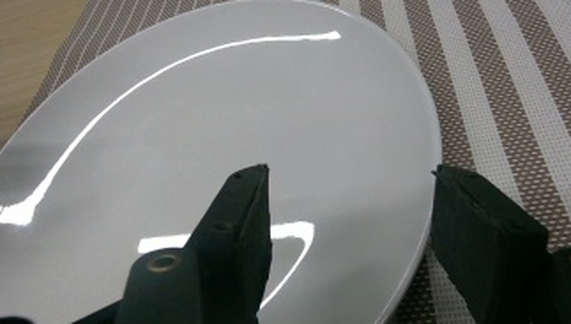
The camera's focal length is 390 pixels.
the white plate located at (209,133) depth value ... 18.5 cm.
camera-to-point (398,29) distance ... 18.9 cm.
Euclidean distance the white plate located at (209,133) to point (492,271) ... 14.4 cm.
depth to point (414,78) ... 13.4 cm.
